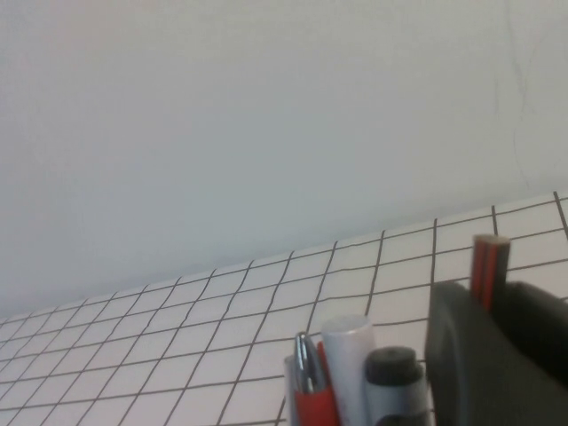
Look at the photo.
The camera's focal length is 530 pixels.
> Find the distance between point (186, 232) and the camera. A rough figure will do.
About 59 cm from the camera.
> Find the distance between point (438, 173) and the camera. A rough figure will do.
About 47 cm from the camera.
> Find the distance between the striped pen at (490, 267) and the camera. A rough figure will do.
About 12 cm from the camera.
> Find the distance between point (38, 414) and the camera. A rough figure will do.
About 50 cm from the camera.
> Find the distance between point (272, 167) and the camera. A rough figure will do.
About 52 cm from the camera.
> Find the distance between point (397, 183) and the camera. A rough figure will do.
About 49 cm from the camera.
